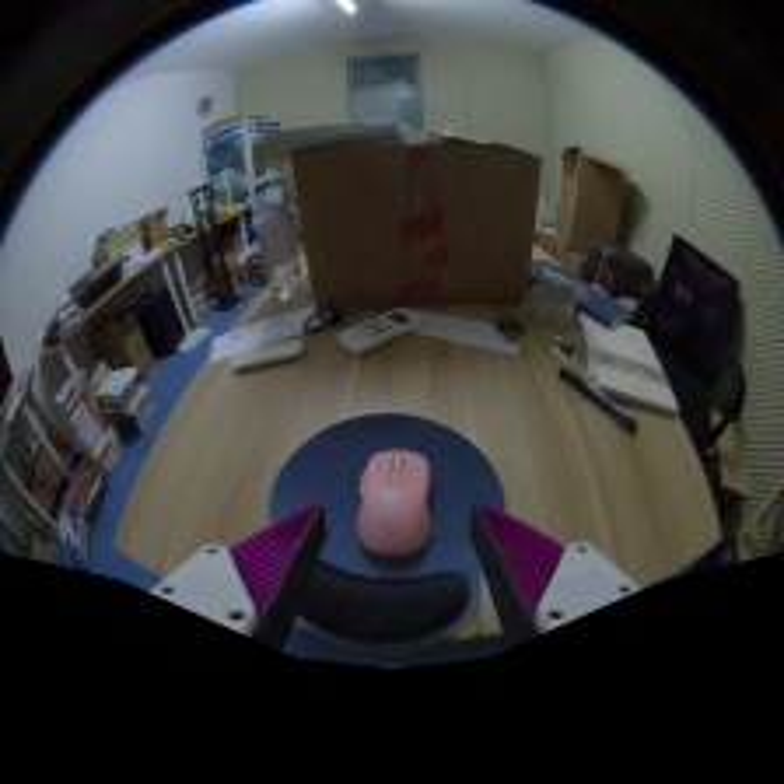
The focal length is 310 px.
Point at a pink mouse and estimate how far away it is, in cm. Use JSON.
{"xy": [393, 519], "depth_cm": 22.9}
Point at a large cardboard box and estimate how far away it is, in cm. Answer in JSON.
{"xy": [449, 222], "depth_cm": 44.5}
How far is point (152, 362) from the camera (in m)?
1.705
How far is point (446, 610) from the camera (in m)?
0.191
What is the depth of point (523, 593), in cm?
7.4
